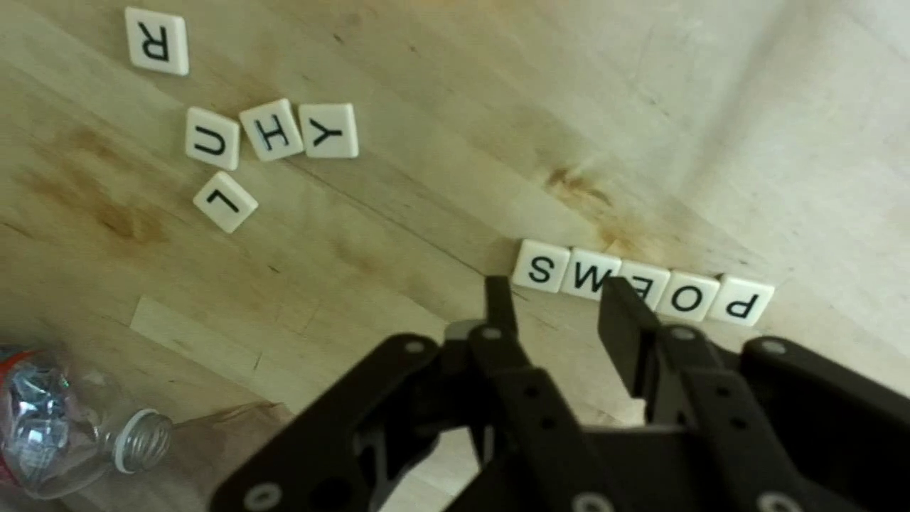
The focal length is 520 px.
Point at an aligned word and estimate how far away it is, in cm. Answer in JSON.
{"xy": [643, 272], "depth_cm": 19.3}
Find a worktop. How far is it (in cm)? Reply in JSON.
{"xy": [426, 86], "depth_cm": 17.5}
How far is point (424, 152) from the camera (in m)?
0.186
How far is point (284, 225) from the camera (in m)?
0.208
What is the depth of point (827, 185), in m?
0.174
